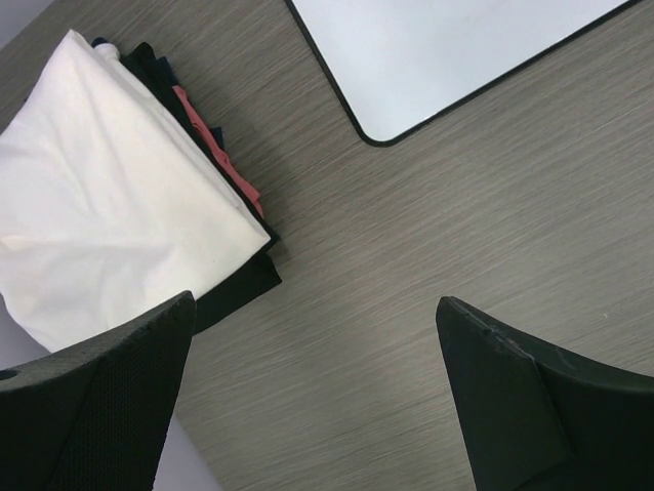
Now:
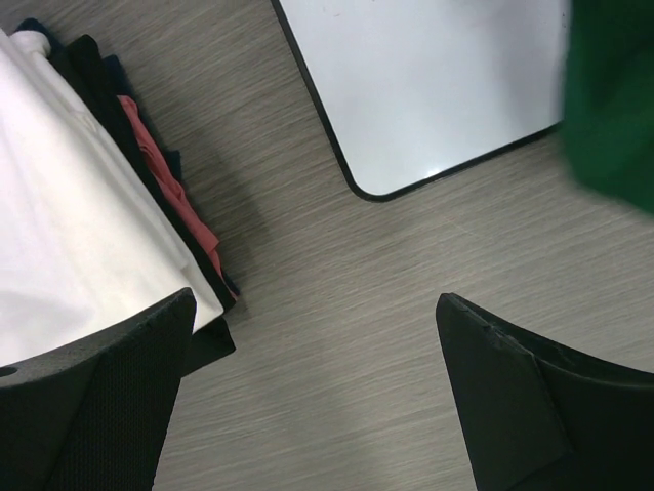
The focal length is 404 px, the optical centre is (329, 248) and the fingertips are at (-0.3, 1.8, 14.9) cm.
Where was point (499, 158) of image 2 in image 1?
[482, 96]
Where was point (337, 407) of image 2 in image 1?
[371, 327]
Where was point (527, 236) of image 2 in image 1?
[512, 160]
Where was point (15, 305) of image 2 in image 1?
[113, 254]
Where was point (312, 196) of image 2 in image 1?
[331, 149]
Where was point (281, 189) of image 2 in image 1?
[305, 147]
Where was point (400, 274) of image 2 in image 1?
[410, 206]
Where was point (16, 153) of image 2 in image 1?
[109, 133]
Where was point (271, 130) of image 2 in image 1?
[292, 100]
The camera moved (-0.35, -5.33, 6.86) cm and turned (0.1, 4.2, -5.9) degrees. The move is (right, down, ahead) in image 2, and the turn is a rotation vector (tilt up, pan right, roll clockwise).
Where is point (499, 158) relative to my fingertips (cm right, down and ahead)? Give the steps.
Same point in image 1: (482, 96)
Lens distortion: small
Corrected for the turn = (482, 96) rotated by (-0.1, -4.2, 5.9) degrees = (463, 115)
Parallax in y = 115 - 158 = -43 px
Pixels from centre = 115 - 248 = -133 px
Depth = (focal length × move down - pixels from centre × move ahead) / parallax = (404 × (-5.33) - (-133) × 6.86) / (-43) = (-2153.32 - (-912.38)) / (-43) = -1240.94 / (-43) = 28.9 cm
Right of the camera ≈ 12.3 cm
Down from the camera ≈ -6.5 cm
From the fingertips = (right, down, depth) - fingertips = (12.3, -6.5, 28.9) - (-0.3, 1.8, 14.9) = (12.6, -8.3, 14.0) cm
Between the fingers? no
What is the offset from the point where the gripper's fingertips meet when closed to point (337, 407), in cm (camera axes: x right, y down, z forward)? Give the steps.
Same point in image 1: (371, 327)
Lens distortion: small
Corrected for the turn = (371, 327) rotated by (-0.1, -4.2, 5.9) degrees = (333, 330)
Parallax in y = 330 - 407 = -77 px
Pixels from centre = 330 - 248 = 82 px
Depth = (focal length × move down - pixels from centre × move ahead) / parallax = (404 × (-5.33) - 82 × 6.86) / (-77) = (-2153.32 - 562.52) / (-77) = -2715.84 / (-77) = 35.3 cm
Right of the camera ≈ 0.8 cm
Down from the camera ≈ 14.0 cm
From the fingertips = (right, down, depth) - fingertips = (0.8, 14.0, 35.3) - (-0.3, 1.8, 14.9) = (1.1, 12.2, 20.4) cm
Between the fingers? no
